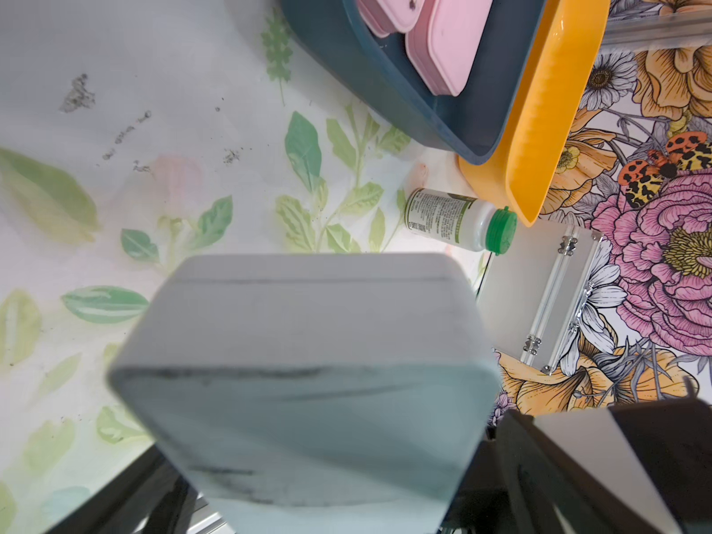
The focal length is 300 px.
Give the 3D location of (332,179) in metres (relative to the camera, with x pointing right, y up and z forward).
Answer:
(-0.019, 0.066, 0.240)

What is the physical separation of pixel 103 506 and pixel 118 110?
147 millimetres

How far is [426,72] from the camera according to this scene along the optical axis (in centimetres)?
26.2

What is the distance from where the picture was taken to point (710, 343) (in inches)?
21.53

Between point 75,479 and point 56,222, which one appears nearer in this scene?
point 56,222

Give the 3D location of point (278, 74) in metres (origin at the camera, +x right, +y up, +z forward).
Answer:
(-0.048, 0.113, 0.184)

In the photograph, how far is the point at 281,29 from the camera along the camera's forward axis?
17.7cm

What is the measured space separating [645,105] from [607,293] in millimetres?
367

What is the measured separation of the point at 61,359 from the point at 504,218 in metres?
0.321

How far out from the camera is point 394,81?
15.9 centimetres

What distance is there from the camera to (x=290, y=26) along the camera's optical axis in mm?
170

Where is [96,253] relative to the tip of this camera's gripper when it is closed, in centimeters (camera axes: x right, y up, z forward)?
(-12.7, 5.4, 5.0)

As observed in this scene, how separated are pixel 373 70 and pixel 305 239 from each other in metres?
0.123

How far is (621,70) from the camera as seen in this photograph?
0.620 metres

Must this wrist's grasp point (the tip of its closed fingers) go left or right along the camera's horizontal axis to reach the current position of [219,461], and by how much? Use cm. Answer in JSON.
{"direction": "left", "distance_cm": 2.6}

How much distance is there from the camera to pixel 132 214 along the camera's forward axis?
0.152 metres

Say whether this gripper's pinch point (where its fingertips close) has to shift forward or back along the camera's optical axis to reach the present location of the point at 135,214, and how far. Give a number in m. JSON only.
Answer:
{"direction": "forward", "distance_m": 0.056}

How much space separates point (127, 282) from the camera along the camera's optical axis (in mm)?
159

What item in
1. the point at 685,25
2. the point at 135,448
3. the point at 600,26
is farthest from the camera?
the point at 685,25

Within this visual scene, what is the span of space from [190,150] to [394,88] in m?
0.116

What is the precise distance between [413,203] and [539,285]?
14.67 inches

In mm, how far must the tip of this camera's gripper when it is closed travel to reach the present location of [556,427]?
68

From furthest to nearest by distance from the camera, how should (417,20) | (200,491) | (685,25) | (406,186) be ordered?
(685,25) → (406,186) → (417,20) → (200,491)

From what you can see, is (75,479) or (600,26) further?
(600,26)

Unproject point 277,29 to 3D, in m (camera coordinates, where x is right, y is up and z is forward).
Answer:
(-0.047, 0.133, 0.176)

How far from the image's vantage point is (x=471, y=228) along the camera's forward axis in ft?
0.937

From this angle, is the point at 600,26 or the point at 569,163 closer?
the point at 600,26
